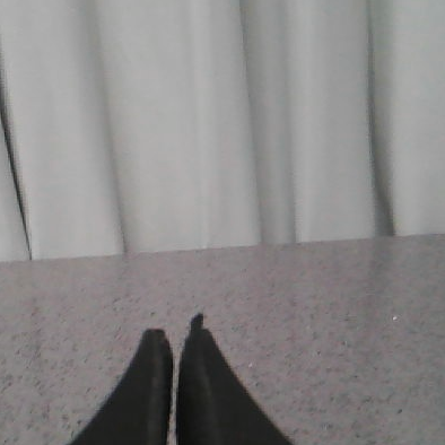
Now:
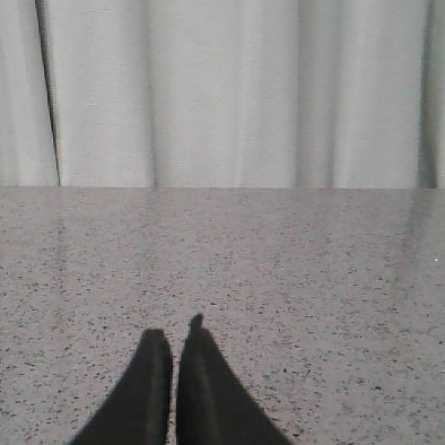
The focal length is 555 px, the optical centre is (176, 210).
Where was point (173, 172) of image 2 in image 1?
[142, 236]
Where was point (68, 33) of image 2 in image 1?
[30, 115]
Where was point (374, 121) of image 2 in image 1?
[329, 176]
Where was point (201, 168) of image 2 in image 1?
[169, 231]
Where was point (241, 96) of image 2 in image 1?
[201, 162]
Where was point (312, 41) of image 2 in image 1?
[264, 105]
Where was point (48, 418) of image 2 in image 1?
out of view
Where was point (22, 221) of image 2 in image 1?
out of view
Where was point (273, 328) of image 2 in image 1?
hidden
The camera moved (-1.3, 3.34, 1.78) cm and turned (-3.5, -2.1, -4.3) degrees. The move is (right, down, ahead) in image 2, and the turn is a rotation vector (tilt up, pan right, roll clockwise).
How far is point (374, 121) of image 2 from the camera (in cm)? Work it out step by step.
Same point in image 1: (329, 176)
Lens distortion: small
With the camera's turn undone = (329, 176) rotated by (3.5, 2.1, 4.3) degrees = (355, 154)
Parallax in y = 154 − 121 = 33 px
Pixels from centre = 154 − 210 = -56 px
Depth = (focal length × move down − pixels from centre × move ahead) ÷ parallax = (555 × 3.34 − (-56) × 1.78) ÷ 33 = (1853.7 − (-99.68)) ÷ 33 = 1953.38 ÷ 33 = 59.2 cm
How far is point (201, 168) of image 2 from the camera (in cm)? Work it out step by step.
Same point in image 1: (169, 231)
Lens distortion: small
With the camera's turn undone = (169, 231) rotated by (3.5, 2.1, 4.3) degrees = (189, 197)
Parallax in y = 197 − 168 = 29 px
Pixels from centre = 197 − 210 = -13 px
Depth = (focal length × move down − pixels from centre × move ahead) ÷ parallax = (555 × 3.34 − (-13) × 1.78) ÷ 29 = (1853.7 − (-23.14)) ÷ 29 = 1876.84 ÷ 29 = 64.7 cm
